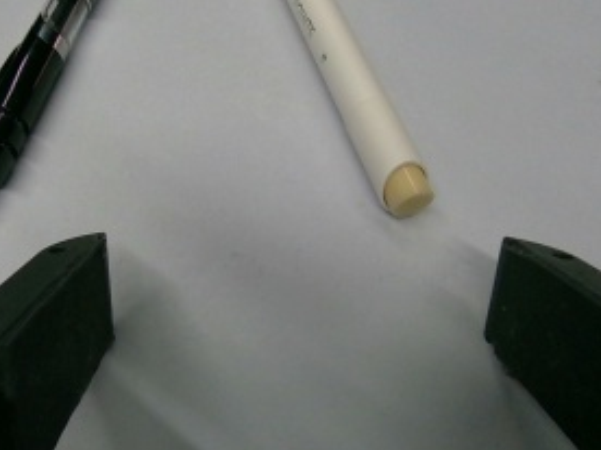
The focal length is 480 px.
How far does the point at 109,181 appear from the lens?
117 mm

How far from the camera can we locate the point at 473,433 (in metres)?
0.10

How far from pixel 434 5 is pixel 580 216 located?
0.08 m

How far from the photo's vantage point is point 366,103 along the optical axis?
121mm

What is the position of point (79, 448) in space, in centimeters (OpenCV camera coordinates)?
(-4.3, 4.4, 8.8)

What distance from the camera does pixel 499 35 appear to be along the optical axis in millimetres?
155

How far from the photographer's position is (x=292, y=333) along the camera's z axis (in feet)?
0.34

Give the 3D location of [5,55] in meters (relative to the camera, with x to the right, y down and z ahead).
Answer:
(-0.090, -0.052, 0.135)

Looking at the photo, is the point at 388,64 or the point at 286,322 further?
the point at 388,64

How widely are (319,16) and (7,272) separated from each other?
0.11 metres

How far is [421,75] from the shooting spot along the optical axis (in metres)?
0.14

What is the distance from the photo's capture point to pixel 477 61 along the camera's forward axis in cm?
14.9

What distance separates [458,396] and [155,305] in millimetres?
67

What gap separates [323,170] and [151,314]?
2.21 inches

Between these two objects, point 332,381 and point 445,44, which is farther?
point 445,44

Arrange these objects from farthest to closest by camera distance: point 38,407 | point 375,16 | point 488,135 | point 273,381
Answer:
point 375,16
point 488,135
point 273,381
point 38,407

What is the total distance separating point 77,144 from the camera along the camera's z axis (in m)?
0.12

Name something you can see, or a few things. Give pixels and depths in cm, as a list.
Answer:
- black plastic pen (25, 83): 11.7 cm
